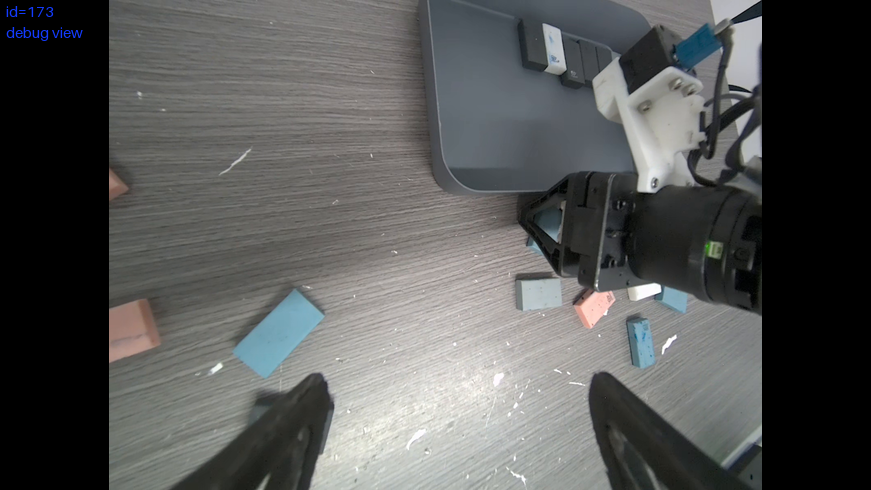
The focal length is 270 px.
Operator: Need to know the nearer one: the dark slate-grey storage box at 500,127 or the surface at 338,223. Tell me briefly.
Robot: That would be the surface at 338,223.
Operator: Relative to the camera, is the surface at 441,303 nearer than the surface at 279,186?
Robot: No
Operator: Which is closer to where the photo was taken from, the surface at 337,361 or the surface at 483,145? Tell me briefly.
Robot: The surface at 337,361 is nearer.
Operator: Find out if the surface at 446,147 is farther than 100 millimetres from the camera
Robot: Yes
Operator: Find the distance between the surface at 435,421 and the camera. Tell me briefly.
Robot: 211 millimetres from the camera.
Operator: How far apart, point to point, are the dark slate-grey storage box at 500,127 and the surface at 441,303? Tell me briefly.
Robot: Somewhere around 160 millimetres.
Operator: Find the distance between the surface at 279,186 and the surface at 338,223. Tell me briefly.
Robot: Roughly 42 millimetres.
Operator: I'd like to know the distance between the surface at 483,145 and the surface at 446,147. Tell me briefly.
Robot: Estimated: 38 millimetres.
